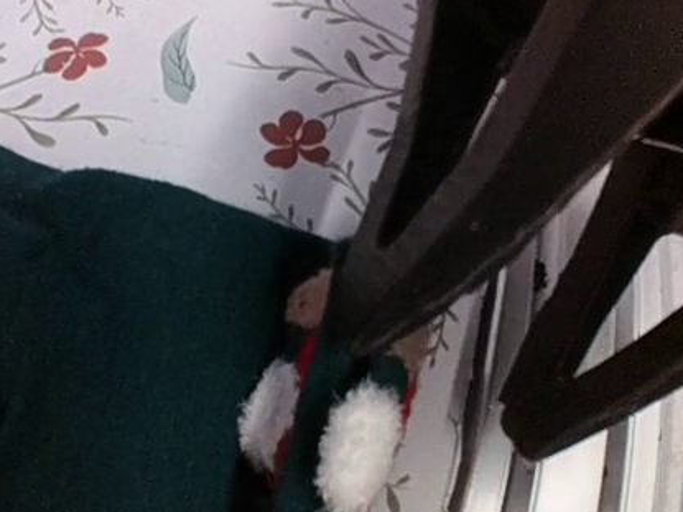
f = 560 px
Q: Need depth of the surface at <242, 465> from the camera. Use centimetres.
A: 9.7 centimetres
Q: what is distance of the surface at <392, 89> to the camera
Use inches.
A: 6.1 inches
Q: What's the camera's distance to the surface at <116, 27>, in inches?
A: 5.4 inches
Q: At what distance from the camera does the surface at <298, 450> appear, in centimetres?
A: 8.2 centimetres
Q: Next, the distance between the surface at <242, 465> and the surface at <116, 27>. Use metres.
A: 0.117 metres
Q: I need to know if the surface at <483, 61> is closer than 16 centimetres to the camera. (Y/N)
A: Y
